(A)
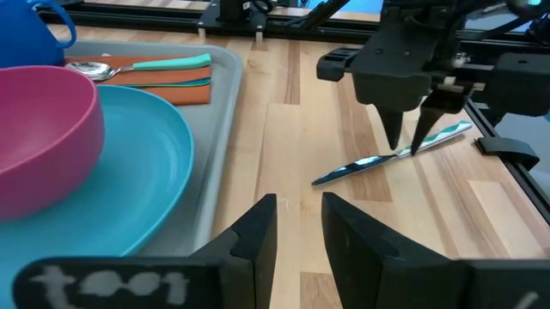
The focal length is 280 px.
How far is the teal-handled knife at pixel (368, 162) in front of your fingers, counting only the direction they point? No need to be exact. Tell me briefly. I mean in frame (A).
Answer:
Close to 7 inches.
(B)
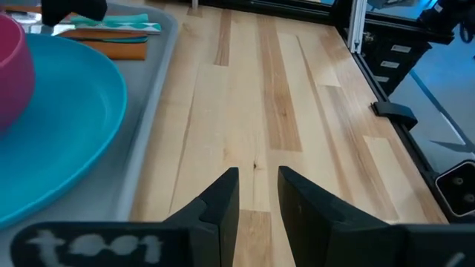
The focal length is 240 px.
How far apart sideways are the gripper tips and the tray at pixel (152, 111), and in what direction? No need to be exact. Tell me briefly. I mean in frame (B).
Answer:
Something like 4 inches to the left.
